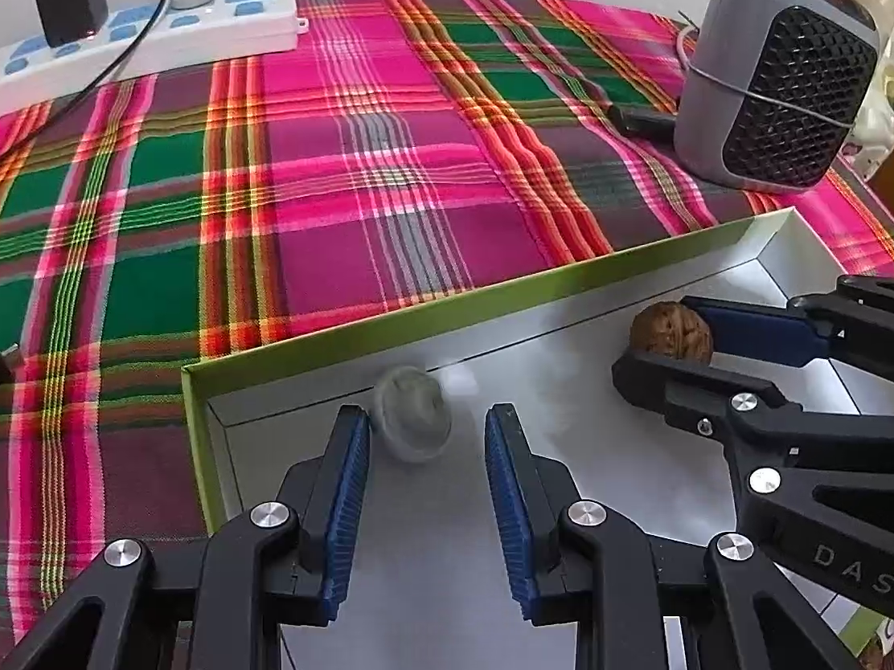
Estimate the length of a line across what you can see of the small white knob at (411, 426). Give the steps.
Actual size ≈ 2.6 cm
Opposite edges: (411, 365), (411, 463)
Apparent size = 463 − 365 = 98 px
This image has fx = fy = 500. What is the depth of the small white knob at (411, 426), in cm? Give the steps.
Distance = focal length × actual size ÷ apparent size = 500 × 2.6 ÷ 98 = 13.3 cm
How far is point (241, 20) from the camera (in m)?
0.25
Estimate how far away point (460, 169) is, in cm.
21.2
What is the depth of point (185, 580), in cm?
6.4
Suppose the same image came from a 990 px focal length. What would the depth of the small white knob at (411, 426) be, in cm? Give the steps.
Distance = focal length × actual size ÷ apparent size = 990 × 2.6 ÷ 98 = 26.3 cm
